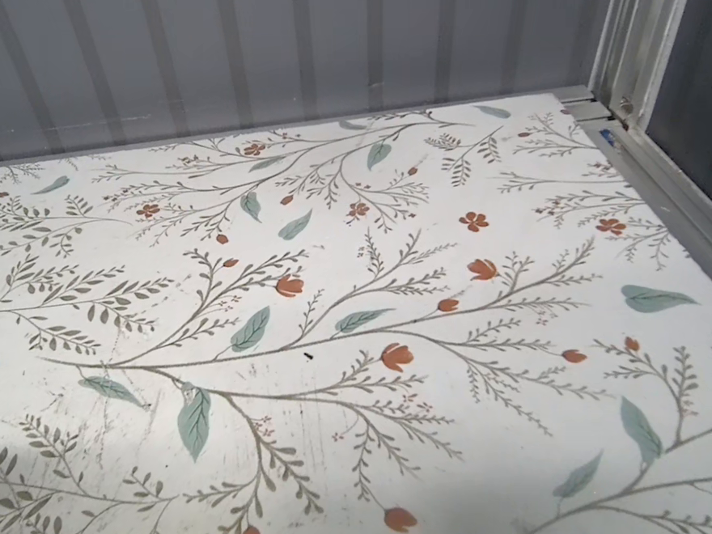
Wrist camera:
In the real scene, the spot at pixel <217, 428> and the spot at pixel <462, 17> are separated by 34.5 centimetres, point to point.
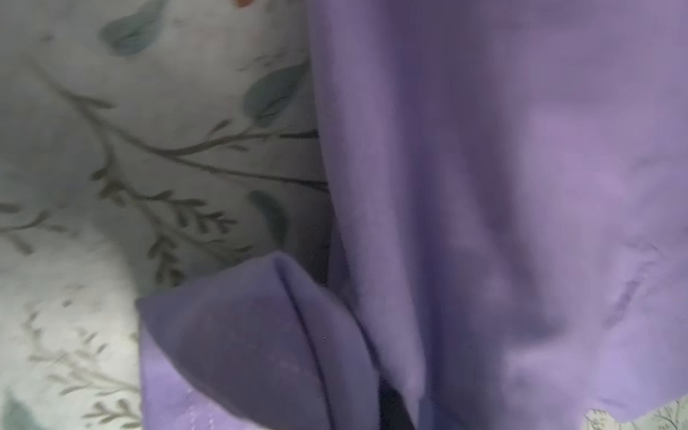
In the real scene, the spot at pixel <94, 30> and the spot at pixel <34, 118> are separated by 3.0 centimetres, point to point.
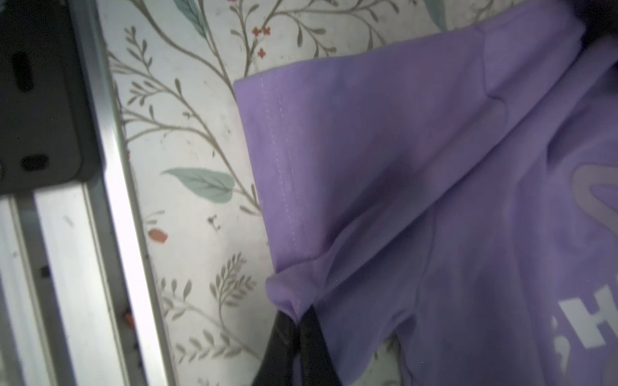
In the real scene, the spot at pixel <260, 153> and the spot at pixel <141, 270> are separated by 7.8 centimetres, point to point.
